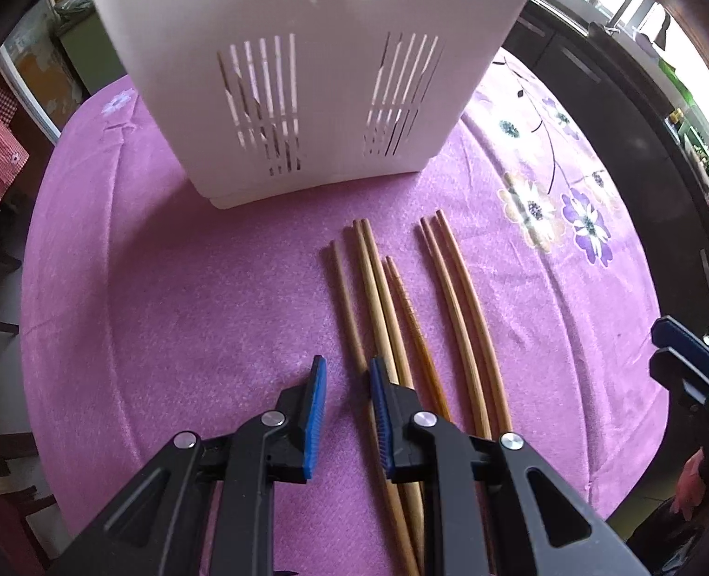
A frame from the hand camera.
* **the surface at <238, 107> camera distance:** 8.0 centimeters
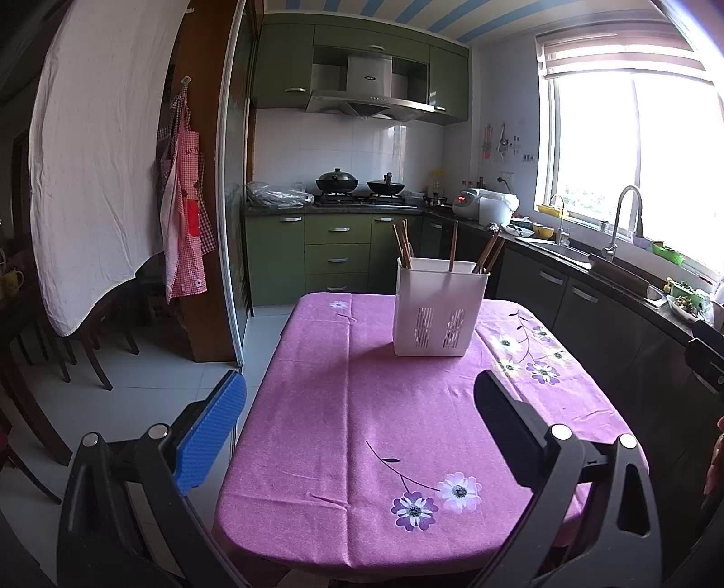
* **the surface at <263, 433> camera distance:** 29.7 centimeters
